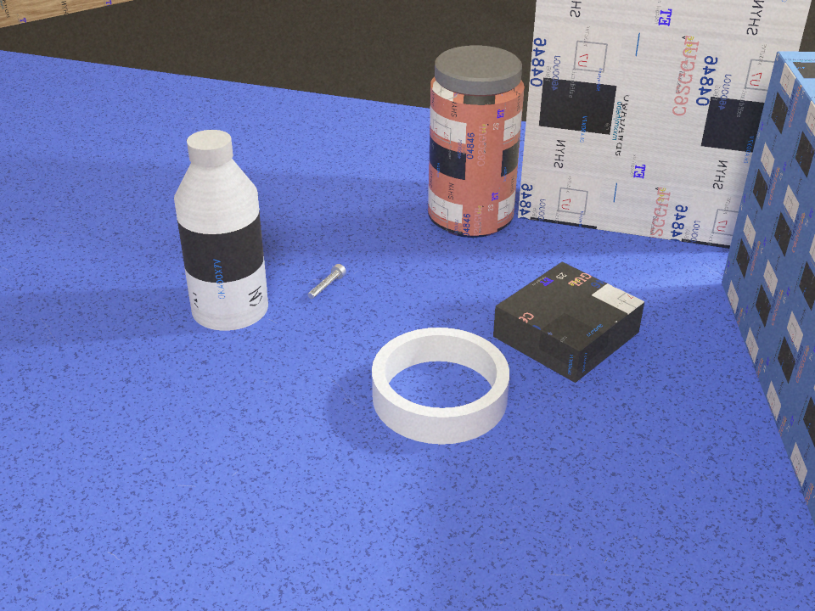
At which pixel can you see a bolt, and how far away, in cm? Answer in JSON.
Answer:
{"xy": [333, 276], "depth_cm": 78.5}

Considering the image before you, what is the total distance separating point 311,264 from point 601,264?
0.783 ft

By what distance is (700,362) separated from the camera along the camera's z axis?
0.714 metres

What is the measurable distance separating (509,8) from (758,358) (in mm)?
2951

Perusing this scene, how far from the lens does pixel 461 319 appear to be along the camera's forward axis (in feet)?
2.471

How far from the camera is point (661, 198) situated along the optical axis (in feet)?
2.701

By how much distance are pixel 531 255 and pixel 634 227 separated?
0.097 m

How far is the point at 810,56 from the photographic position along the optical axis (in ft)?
2.196

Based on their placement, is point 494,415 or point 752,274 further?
point 752,274

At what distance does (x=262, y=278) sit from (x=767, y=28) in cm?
41.4

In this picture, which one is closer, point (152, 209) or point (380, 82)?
point (152, 209)

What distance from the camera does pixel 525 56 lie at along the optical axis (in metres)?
3.102

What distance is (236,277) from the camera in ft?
2.346

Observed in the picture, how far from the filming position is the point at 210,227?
2.250 ft

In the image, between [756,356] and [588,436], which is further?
[756,356]

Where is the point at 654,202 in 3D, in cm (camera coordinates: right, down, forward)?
(20.7, -8.6, 82.7)

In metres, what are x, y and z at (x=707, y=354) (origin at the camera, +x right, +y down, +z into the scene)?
(0.219, 0.036, 0.721)

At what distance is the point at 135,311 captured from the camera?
75.9 cm
